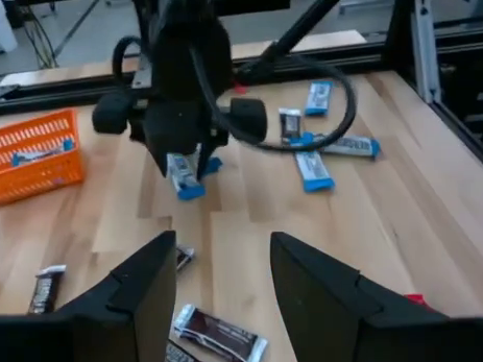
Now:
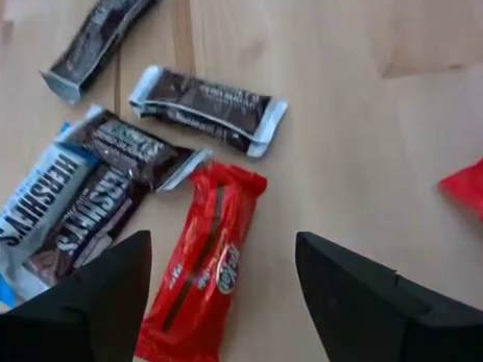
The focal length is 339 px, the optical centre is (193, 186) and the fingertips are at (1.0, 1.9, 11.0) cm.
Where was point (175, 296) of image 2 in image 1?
out of view
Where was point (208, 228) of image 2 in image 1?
out of view
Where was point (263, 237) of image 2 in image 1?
out of view
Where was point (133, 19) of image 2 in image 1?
[178, 270]
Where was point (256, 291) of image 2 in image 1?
out of view
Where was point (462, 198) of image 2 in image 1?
out of view
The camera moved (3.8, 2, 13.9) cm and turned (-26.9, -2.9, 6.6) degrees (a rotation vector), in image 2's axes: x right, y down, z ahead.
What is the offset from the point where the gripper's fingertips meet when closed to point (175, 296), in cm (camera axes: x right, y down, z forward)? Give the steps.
Match in image 1: out of view, so can't triangulate
Depth ≈ 13.0 cm
Right of the camera = (x - centre x) * depth / focal length = (175 - 193) * 13.0 / 339 = -0.7 cm
Down from the camera = (y - centre y) * depth / focal length = (296 - 186) * 13.0 / 339 = 4.2 cm
From the fingertips = (right, down, depth) - fingertips = (-0.7, 4.2, 13.0) - (1.0, 1.9, 11.0) = (-1.7, 2.3, 2.0) cm
Between the fingers? no
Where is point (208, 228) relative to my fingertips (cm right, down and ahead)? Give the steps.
Match in image 1: out of view, so can't triangulate
Depth ≈ 13.5 cm
Right of the camera = (x - centre x) * depth / focal length = (208 - 193) * 13.5 / 339 = 0.6 cm
Down from the camera = (y - centre y) * depth / focal length = (228 - 186) * 13.5 / 339 = 1.7 cm
From the fingertips = (right, down, depth) - fingertips = (0.6, 1.7, 13.5) - (1.0, 1.9, 11.0) = (-0.4, -0.2, 2.5) cm
Between the fingers? no
